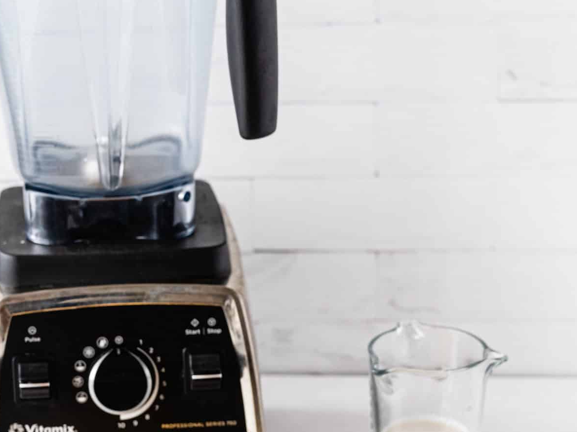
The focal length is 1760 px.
Would you say the blender pitcher at [115, 31] lies more than 40 centimeters from where the camera is? Answer yes or no. Answer: yes
For the blender speed dial and point [549, 227], whose distance to the camera is larger? Answer: point [549, 227]
How far does the blender pitcher at [115, 31] sit from the blender at [110, 172]? Answer: about 9.1 centimeters
